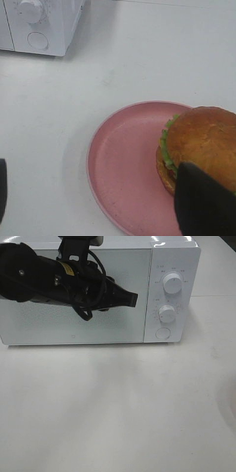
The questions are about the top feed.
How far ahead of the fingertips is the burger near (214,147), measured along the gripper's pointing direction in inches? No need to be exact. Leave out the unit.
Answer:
7
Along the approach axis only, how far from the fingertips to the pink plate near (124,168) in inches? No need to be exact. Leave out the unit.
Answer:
9
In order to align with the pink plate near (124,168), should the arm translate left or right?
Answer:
right
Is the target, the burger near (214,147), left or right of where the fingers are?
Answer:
right
